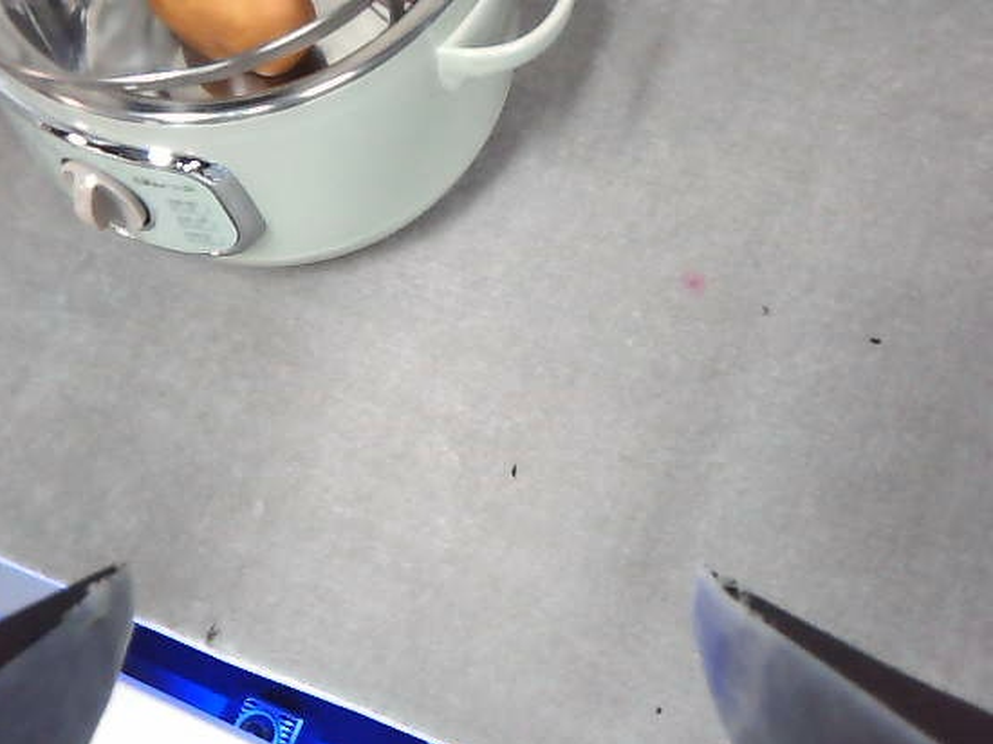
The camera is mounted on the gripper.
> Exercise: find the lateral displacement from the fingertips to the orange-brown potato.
3.4 inches left
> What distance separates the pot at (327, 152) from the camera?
13.0 inches
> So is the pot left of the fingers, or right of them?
Left
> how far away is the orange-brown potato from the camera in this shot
14.1 inches
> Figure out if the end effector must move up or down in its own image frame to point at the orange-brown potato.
Up
